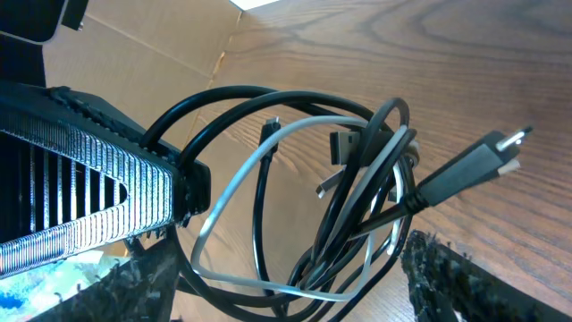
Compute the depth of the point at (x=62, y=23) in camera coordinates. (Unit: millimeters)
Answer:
Close to 122 mm.
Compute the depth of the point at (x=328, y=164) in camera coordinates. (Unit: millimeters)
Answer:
Close to 418 mm.
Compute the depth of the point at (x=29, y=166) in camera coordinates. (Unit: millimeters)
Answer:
Close to 83 mm.
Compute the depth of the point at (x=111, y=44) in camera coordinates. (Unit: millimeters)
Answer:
Close to 714 mm.
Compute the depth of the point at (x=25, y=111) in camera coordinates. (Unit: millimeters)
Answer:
Close to 78 mm.
